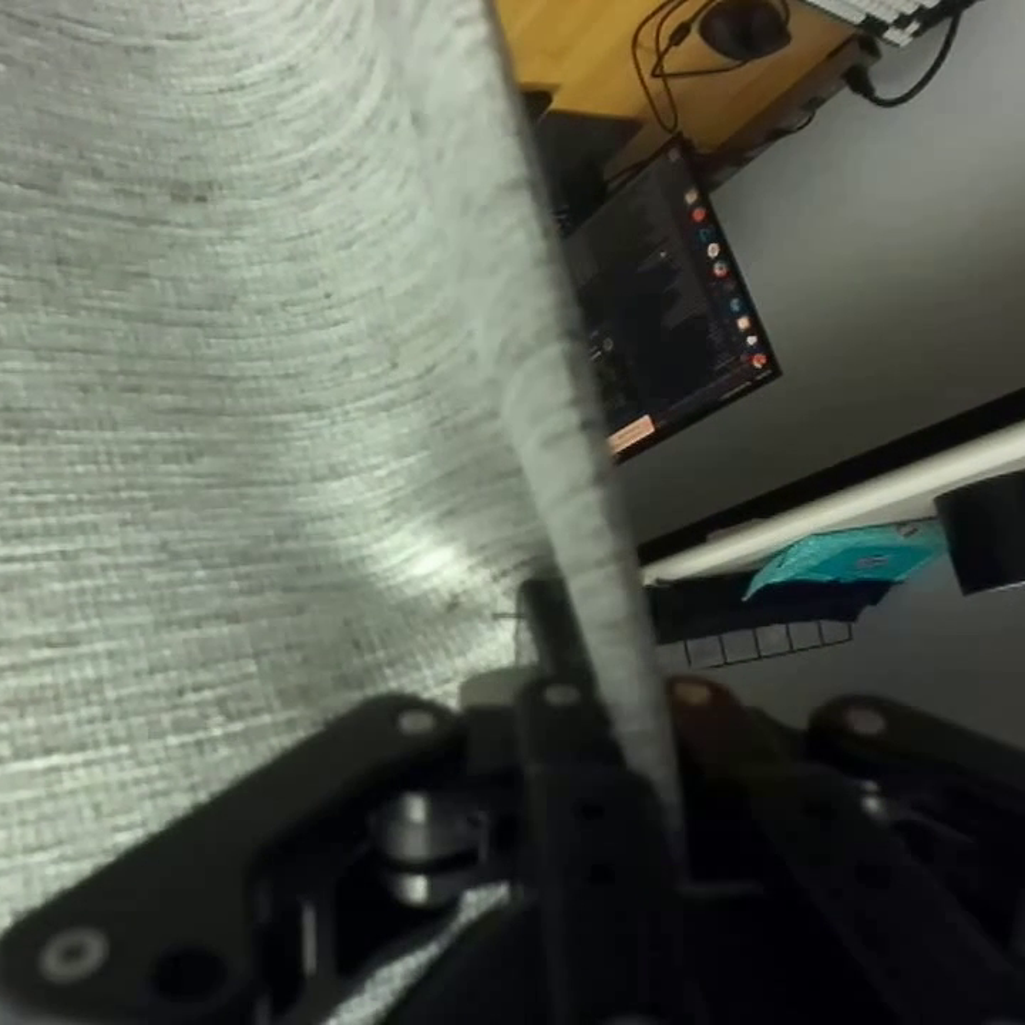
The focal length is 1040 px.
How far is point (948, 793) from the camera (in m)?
0.109
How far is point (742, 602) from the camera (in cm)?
126.7
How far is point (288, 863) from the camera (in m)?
0.099
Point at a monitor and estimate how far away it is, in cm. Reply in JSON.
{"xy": [671, 299], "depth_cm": 125.4}
